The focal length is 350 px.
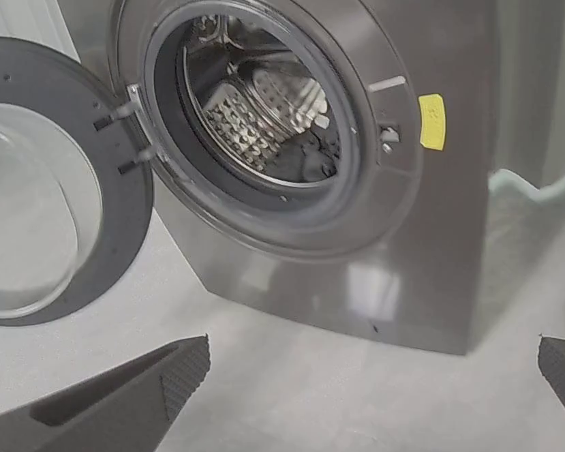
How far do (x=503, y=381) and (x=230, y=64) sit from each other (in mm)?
827

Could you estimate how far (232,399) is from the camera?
0.677 metres

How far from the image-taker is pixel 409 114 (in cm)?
30.4

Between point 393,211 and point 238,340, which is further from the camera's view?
point 238,340

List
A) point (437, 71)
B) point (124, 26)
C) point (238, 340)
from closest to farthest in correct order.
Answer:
point (437, 71), point (124, 26), point (238, 340)

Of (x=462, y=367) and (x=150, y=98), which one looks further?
(x=462, y=367)

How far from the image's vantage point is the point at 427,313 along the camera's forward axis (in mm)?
511

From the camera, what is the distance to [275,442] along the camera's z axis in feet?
1.941

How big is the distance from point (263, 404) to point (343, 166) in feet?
1.611

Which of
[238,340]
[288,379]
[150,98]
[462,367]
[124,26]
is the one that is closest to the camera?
[124,26]

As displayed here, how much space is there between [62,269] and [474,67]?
2.152 ft

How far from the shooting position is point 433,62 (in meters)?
0.253

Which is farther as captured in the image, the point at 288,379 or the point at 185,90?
the point at 288,379

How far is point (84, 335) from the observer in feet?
2.967

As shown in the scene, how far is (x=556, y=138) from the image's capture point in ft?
2.222

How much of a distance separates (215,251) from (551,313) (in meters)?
0.661

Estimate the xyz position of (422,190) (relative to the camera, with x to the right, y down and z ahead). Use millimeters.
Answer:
(148, -36, 355)

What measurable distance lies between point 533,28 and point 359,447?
2.948 ft

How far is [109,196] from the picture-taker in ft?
1.788

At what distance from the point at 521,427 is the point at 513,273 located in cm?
32.6

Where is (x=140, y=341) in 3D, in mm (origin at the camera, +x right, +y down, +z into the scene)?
(-341, 278, 843)

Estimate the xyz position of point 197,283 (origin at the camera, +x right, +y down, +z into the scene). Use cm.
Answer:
(-21.8, 14.8, 93.3)

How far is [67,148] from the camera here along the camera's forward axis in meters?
0.484
